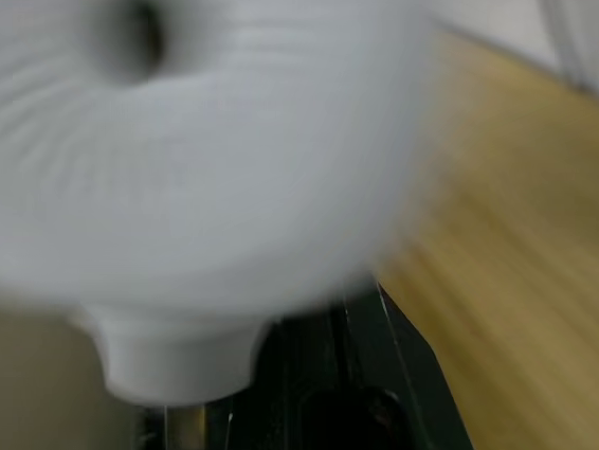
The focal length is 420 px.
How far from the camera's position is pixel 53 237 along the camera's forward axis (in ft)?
0.260

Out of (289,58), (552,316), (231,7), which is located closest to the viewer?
(231,7)

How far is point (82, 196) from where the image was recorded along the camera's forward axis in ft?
0.273

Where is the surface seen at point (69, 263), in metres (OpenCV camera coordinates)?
(-0.045, 0.008, 0.078)

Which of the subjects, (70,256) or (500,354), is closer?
(70,256)

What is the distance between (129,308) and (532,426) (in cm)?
28.6

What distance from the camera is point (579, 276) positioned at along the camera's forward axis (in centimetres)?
28.9

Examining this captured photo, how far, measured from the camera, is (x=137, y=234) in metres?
0.077

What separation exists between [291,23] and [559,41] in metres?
0.314

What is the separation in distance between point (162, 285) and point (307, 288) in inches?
1.06

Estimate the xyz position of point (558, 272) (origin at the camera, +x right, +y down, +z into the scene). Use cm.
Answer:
(18.4, 3.4, 29.7)

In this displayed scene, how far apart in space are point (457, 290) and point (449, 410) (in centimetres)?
28.9

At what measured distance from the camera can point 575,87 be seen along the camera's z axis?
1.145 ft

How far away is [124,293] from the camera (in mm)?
74

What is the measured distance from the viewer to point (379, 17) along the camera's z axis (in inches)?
3.49

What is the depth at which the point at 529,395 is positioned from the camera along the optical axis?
0.275 meters

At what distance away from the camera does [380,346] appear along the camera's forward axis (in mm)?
70

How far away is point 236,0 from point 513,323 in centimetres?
30.6

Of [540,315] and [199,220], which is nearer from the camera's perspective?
[199,220]

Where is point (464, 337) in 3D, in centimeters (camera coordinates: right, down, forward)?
(12.3, 8.4, 31.3)

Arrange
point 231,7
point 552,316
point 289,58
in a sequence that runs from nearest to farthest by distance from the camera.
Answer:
point 231,7
point 289,58
point 552,316

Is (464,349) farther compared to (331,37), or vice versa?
(464,349)

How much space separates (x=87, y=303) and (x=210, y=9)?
0.054m
